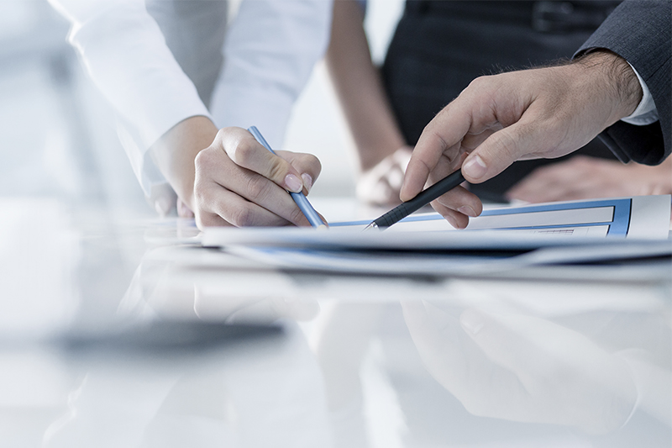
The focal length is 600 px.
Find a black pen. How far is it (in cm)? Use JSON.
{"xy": [417, 201], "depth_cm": 42.8}
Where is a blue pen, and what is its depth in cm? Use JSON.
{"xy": [294, 195], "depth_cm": 43.2}
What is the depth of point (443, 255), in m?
0.354
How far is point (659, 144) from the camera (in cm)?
54.6
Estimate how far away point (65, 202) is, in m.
0.574
